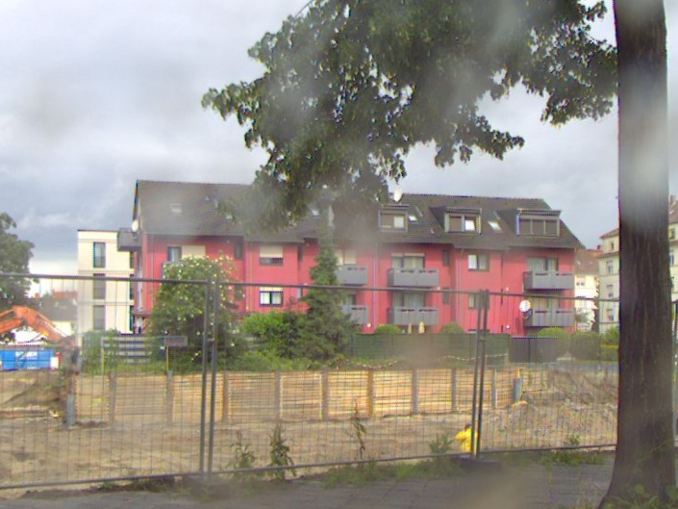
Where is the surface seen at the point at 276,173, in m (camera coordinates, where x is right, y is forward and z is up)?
(-0.56, 8.46, 0.68)

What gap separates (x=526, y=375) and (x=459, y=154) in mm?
52193

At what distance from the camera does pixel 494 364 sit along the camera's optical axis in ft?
190

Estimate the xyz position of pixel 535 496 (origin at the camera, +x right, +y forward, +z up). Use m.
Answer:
(1.78, 8.60, -2.12)

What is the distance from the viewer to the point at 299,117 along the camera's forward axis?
7.80 metres

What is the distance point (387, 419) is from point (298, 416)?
507 centimetres

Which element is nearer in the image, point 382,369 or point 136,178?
point 382,369

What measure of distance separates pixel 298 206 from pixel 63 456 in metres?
24.3

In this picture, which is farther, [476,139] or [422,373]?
[422,373]

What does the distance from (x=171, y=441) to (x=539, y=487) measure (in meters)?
26.8

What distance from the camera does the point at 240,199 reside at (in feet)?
27.5

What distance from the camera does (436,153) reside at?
925 cm

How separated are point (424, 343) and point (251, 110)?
5147 centimetres

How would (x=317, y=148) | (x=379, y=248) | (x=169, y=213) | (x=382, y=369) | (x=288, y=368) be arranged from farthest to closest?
(x=379, y=248) > (x=169, y=213) > (x=382, y=369) > (x=288, y=368) > (x=317, y=148)

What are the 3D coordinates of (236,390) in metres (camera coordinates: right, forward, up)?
(-5.29, 47.67, -6.61)

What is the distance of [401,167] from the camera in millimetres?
8238

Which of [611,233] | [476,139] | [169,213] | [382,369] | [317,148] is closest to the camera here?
[317,148]

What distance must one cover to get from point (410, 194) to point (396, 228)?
6290mm

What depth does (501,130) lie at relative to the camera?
9477 mm

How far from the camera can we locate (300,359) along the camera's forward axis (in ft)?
170

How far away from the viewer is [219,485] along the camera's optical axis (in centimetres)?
871

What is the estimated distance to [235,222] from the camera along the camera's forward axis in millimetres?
8116
